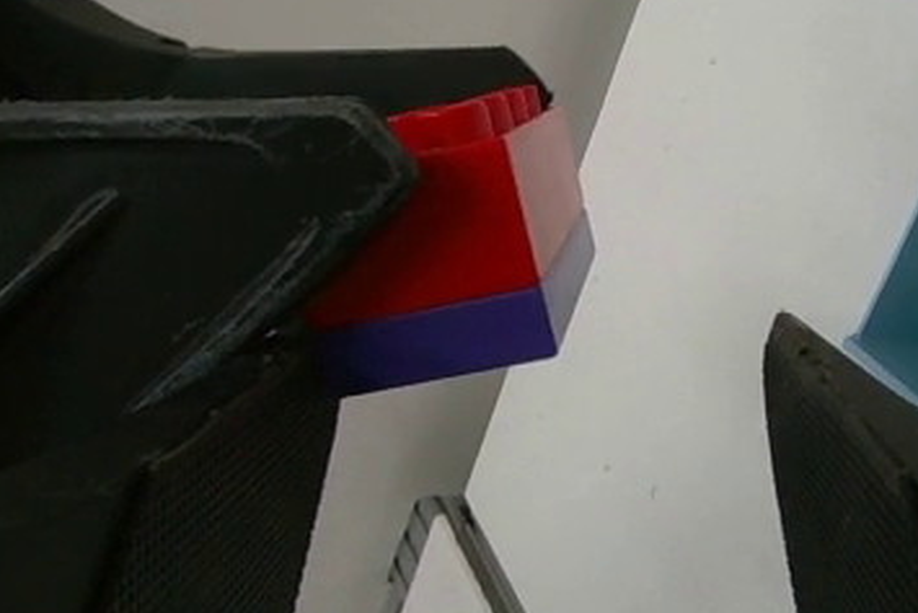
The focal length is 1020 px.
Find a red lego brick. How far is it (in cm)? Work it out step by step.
Location: (495, 208)
Endpoints: (414, 112), (455, 302)
Apparent size = sqrt((455 - 414)^2 + (302 - 112)^2) = 194 px
Physical size ≈ 2.5 cm
Depth = focal length * physical size / apparent size = 1020 * 2.5 / 194 = 13.1 cm
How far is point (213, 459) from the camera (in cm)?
9.9
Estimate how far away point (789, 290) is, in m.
0.519
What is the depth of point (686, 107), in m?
0.622
